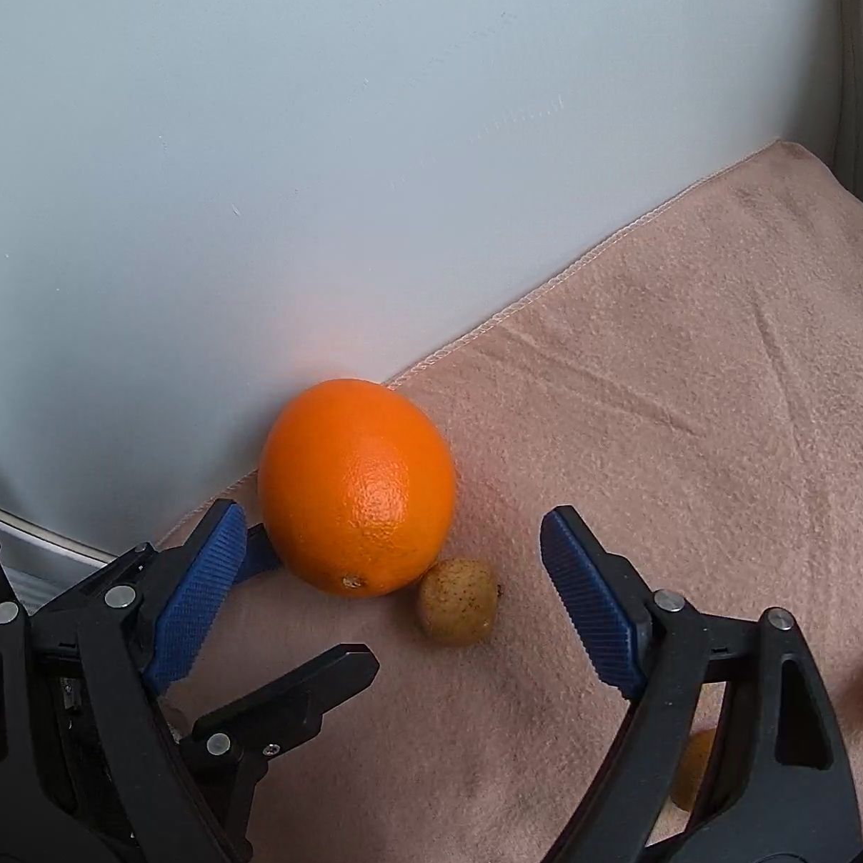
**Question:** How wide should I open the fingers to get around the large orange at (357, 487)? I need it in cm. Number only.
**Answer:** 6.0

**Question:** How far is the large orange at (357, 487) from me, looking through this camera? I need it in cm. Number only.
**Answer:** 11.5

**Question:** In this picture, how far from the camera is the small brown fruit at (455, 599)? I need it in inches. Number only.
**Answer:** 4.5

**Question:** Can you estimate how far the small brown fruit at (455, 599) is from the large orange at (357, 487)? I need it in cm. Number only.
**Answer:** 4.4

